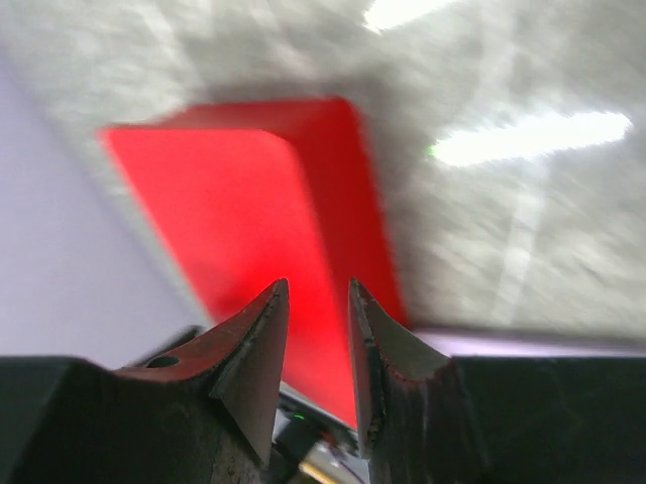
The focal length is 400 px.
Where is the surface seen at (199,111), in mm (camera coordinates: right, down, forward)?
(-98, -96, 295)

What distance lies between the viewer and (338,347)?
26.3 cm

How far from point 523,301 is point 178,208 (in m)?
0.242

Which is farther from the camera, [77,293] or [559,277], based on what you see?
[77,293]

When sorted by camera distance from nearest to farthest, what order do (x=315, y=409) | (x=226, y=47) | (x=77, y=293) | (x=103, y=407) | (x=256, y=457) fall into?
(x=103, y=407), (x=256, y=457), (x=226, y=47), (x=315, y=409), (x=77, y=293)

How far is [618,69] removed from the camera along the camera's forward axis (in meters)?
0.141

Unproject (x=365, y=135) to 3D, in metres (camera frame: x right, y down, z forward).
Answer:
(0.021, -0.062, 0.235)

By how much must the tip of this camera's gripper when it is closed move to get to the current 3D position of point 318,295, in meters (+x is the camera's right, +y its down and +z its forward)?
(-0.002, 0.015, 0.091)

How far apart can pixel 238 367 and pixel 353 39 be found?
7.21 inches

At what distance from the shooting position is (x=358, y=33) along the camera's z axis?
0.199 metres

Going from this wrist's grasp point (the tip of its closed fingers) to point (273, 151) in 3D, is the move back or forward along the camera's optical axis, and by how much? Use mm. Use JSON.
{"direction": "forward", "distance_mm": 41}

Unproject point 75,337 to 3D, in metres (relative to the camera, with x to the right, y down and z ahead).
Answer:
(-0.441, 0.168, 0.678)

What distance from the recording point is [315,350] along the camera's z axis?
0.290 meters

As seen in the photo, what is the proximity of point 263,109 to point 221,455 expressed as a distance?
0.215m

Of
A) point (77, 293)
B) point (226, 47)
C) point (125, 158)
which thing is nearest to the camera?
point (226, 47)

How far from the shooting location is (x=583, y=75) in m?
0.149

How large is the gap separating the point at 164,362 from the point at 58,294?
28.66 inches

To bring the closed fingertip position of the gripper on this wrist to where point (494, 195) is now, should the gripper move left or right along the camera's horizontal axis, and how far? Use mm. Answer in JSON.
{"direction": "right", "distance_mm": 90}

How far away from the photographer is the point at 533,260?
21.1 centimetres

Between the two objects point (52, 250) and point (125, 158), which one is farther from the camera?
point (52, 250)

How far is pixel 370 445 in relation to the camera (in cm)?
6.1

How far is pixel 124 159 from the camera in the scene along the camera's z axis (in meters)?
0.297

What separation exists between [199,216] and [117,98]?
24.3 cm

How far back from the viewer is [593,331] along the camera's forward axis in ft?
0.697

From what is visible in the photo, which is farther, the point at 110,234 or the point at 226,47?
the point at 110,234

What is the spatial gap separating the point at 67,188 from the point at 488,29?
720 millimetres

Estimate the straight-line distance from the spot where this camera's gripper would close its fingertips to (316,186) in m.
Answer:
0.070
